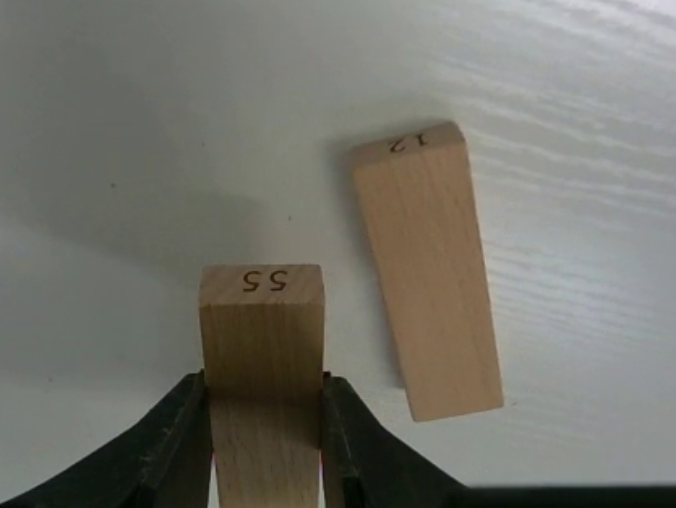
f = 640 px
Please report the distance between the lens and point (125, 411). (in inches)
~7.4 in

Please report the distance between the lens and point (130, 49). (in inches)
~5.5 in

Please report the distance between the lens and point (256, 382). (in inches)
~5.0 in

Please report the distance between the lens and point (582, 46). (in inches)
~5.5 in

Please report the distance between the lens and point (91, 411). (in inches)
~7.4 in

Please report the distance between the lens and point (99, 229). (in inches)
~6.2 in

